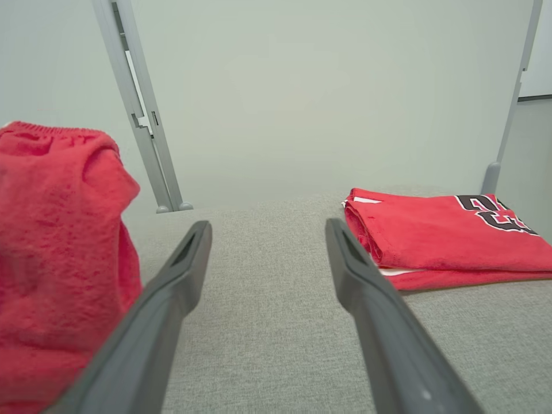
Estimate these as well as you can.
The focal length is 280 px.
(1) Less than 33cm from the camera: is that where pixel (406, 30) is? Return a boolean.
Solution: False
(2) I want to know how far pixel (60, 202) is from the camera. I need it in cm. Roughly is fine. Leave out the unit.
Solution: 16
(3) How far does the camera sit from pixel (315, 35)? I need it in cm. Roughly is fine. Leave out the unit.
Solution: 67
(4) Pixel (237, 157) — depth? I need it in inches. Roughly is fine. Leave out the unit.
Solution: 31
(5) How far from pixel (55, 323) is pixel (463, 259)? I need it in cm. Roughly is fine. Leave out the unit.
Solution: 34
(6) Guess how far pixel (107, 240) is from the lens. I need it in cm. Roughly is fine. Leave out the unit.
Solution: 17
